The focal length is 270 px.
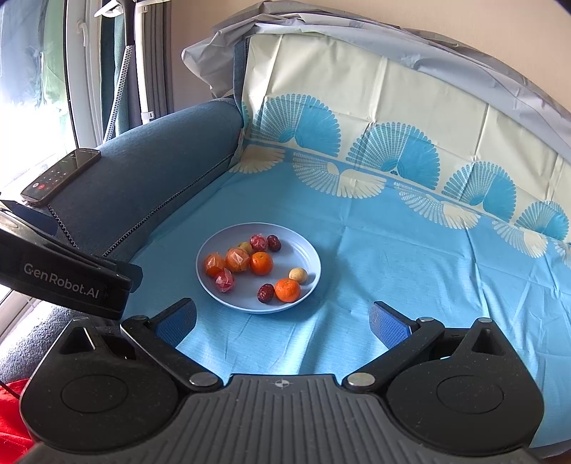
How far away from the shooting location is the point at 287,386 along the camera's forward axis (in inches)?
2.20

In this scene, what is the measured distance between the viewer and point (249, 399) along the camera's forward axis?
5.1cm

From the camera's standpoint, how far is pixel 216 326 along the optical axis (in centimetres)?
33.8

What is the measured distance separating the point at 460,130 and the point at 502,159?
0.521 ft

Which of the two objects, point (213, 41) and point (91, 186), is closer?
point (91, 186)

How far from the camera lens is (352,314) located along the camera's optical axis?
368 mm

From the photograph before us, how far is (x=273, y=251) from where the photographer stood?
456 mm

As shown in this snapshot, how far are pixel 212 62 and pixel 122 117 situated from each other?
0.377m

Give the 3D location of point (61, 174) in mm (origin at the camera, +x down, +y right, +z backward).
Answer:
(-101, -349, -301)

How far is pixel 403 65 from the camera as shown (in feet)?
1.768

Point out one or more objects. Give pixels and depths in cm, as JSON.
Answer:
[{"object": "pale blue plate", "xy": [307, 250], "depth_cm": 44.6}, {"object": "pale round fruit", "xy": [298, 275], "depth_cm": 39.6}]

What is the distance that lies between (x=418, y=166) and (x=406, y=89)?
216 millimetres

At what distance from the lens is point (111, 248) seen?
358 mm

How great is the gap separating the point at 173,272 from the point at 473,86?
2.690ft

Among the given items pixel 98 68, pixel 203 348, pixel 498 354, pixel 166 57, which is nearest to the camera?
pixel 498 354

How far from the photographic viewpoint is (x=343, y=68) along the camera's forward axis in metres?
0.593

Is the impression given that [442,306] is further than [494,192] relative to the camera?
No

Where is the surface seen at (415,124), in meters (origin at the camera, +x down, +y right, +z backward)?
(-0.306, 0.349, -0.601)
